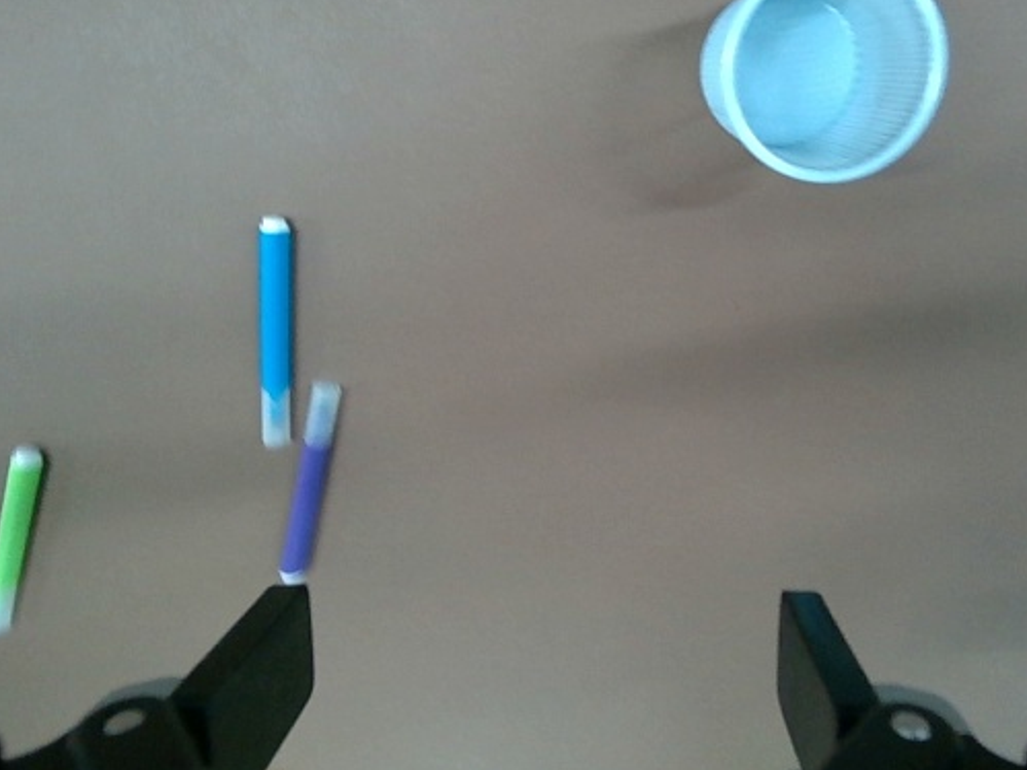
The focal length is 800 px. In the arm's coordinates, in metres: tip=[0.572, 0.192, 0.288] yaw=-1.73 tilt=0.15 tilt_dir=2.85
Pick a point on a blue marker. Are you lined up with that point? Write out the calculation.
Blue marker: pixel (274, 326)
Going straight down, the gripper lands at: (591, 287)
Error right in the picture ≈ -0.177 m
Error up in the picture ≈ -0.018 m
Picture right, in the arm's axes = (cos(yaw), sin(yaw)) = (cos(-1.73), sin(-1.73)) = (-0.159, -0.987)
Picture up, in the arm's axes = (-sin(yaw), cos(yaw)) = (0.987, -0.159)
Move = error right * picture right + error up * picture up = -0.177 * (-0.159, -0.987) + (-0.018) * (0.987, -0.159) = (0.010, 0.178) m
New position = tip + move = (0.572, 0.192) + (0.010, 0.178) = (0.582, 0.370) m
Length of the move = sqrt(0.010^2 + 0.178^2) = 0.178 m
Lined up (within 0.02 m)? 0.178 >= 0.02, so no
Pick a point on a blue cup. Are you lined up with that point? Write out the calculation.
Blue cup: pixel (826, 64)
Going straight down, the gripper lands at: (591, 287)
Error right in the picture ≈ 0.122 m
Error up in the picture ≈ 0.118 m
Picture right, in the arm's axes = (cos(yaw), sin(yaw)) = (cos(-1.73), sin(-1.73)) = (-0.159, -0.987)
Picture up, in the arm's axes = (-sin(yaw), cos(yaw)) = (0.987, -0.159)
Move = error right * picture right + error up * picture up = 0.122 * (-0.159, -0.987) + 0.118 * (0.987, -0.159) = (0.097, -0.139) m
New position = tip + move = (0.572, 0.192) + (0.097, -0.139) = (0.669, 0.053) m
Length of the move = sqrt(0.097^2 + (-0.139)^2) = 0.169 m
Lined up (within 0.02 m)? 0.169 >= 0.02, so no
